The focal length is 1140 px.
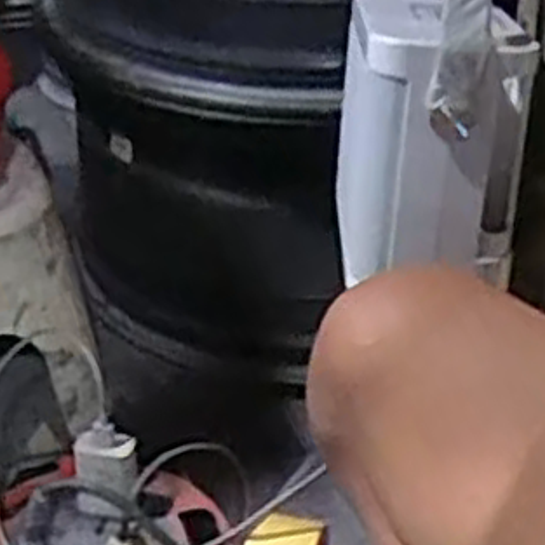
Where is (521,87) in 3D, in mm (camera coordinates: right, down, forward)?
(140, -104, 629)

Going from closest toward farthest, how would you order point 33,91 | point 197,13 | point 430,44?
point 430,44 < point 197,13 < point 33,91

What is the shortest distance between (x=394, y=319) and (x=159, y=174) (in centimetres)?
56.7

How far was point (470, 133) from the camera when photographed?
62.6 cm

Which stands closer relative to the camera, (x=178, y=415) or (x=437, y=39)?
(x=437, y=39)

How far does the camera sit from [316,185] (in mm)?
1072

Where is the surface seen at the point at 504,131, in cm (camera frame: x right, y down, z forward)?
(13.2, -8.0, 63.8)

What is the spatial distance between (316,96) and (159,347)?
34.0 centimetres

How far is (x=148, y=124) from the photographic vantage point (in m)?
1.01

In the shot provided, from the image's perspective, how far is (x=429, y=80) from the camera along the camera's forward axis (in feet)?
2.01

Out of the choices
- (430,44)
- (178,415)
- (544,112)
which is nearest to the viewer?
(430,44)

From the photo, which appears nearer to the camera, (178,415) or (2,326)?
(2,326)

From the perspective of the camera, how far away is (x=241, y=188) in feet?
3.44

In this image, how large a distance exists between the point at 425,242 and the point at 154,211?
0.46 meters

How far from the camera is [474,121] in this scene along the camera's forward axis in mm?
623

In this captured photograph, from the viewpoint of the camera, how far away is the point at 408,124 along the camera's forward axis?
24.63 inches

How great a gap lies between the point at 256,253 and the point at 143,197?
121 millimetres

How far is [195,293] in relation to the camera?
1.10 meters

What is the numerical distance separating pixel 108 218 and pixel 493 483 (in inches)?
26.60

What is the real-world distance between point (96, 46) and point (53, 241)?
0.606 feet

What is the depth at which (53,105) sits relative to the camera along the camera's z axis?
4.837 feet

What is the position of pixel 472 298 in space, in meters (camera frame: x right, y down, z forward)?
(0.092, 0.012, 0.521)

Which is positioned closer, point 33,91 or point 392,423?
point 392,423
